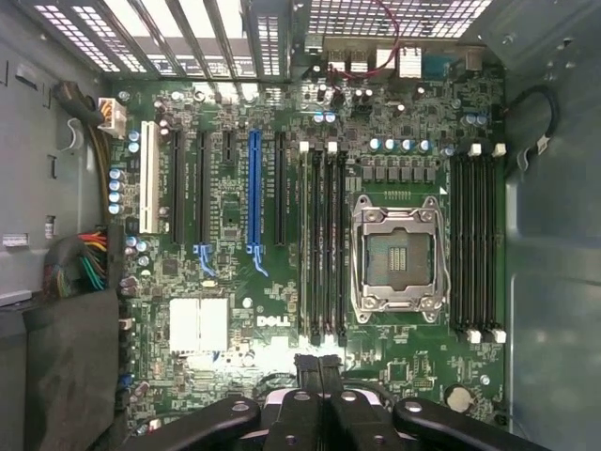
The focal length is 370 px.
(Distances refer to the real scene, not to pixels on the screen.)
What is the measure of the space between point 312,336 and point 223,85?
214mm

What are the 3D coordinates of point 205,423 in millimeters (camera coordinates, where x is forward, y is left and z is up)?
(84, 22, -44)

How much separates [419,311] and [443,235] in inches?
2.57

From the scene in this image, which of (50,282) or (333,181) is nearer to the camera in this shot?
(50,282)

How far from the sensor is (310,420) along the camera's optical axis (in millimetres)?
87

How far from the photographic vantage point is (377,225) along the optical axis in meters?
0.293

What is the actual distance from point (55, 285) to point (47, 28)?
0.155 metres

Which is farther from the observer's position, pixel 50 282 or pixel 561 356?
pixel 561 356

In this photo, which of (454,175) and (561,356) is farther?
(454,175)

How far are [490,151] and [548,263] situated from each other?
0.309 feet

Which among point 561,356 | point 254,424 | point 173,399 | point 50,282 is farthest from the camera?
point 173,399

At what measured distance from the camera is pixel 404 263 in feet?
0.980

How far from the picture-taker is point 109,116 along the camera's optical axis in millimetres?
270

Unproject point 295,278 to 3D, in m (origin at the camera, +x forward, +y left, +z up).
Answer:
(0.297, 0.004, -0.039)

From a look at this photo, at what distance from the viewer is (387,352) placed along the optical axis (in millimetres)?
300

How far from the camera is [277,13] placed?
0.206 meters

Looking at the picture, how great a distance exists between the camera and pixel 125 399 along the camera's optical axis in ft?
0.936

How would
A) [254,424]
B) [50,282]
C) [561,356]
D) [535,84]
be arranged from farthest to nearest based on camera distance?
[535,84], [561,356], [50,282], [254,424]

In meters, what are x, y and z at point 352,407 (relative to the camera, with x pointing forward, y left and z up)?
(0.094, -0.014, -0.045)

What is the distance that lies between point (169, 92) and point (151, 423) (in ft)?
0.869

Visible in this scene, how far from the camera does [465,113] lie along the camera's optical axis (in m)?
0.306

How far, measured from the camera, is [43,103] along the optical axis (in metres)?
0.224

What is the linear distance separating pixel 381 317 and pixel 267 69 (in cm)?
21.3
